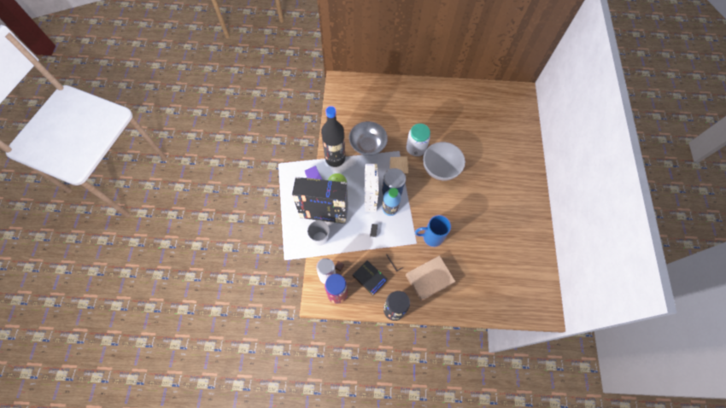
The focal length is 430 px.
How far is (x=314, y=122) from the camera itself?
2.634m

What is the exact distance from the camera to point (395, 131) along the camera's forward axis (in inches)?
63.93

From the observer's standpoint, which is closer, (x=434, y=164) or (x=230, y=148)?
(x=434, y=164)

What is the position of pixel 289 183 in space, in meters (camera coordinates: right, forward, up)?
(-0.260, 1.535, 0.075)

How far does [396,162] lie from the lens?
1.523 meters

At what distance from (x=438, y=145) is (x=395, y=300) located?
606 millimetres

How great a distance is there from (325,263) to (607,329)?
5.129ft

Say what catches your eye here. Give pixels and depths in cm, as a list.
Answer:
- jar (396, 306): 122.9 cm
- bottle (333, 139): 138.7 cm
- box (371, 188): 133.0 cm
- bowl (368, 137): 160.7 cm

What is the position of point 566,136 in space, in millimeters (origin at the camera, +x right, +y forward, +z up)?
(677, 1421, 223)

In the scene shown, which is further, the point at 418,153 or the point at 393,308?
the point at 418,153

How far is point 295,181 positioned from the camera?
1309 mm

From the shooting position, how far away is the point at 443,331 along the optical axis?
2172mm

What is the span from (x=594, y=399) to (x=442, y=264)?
1.315 meters

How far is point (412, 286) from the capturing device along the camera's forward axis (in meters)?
1.384

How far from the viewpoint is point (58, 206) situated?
2397 millimetres

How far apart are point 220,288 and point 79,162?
2.905ft

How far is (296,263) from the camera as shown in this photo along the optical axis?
229.6cm

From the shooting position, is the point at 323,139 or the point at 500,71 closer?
the point at 323,139
